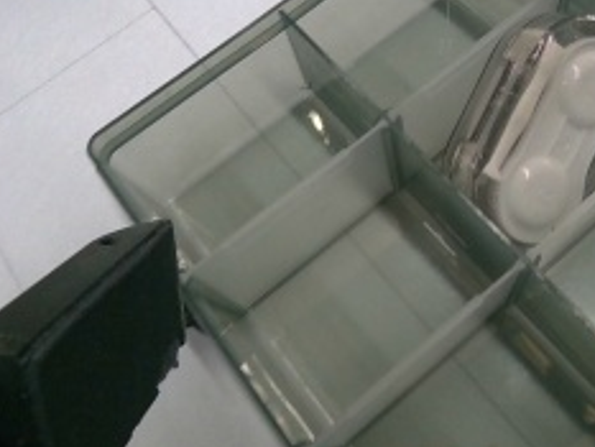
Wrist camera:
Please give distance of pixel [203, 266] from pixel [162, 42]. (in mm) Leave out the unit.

117

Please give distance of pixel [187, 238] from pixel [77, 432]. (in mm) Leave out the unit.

116

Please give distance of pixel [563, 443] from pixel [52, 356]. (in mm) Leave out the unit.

126

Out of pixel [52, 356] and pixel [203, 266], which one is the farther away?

pixel [203, 266]

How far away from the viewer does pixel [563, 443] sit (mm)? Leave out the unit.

136

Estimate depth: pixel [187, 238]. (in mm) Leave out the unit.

185

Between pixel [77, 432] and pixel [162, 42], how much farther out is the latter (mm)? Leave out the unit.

147

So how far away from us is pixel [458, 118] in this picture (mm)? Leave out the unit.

153

